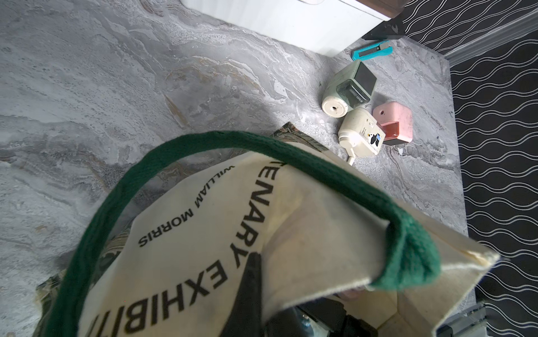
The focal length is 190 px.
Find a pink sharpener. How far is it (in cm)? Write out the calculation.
Position in the image: (391, 114)
Edges: (390, 102), (396, 144)
Apparent size = √((396 − 390)² + (144 − 102)²) = 42 px
Physical size ≈ 8.6 cm
Depth = focal length × physical size / apparent size = 190 × 8.6 / 42 = 38.9 cm
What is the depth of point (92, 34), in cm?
23.9
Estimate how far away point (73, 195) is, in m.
0.217
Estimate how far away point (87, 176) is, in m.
0.223
